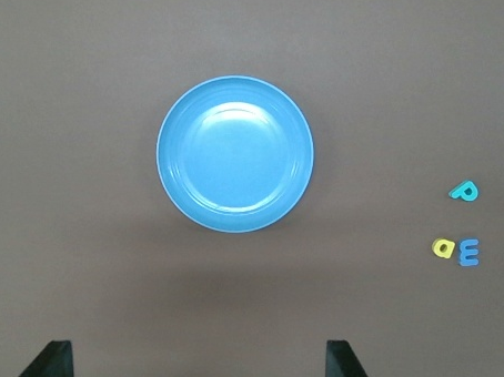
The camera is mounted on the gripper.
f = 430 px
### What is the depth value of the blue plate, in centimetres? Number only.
55.6

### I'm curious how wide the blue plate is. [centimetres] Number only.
19.7

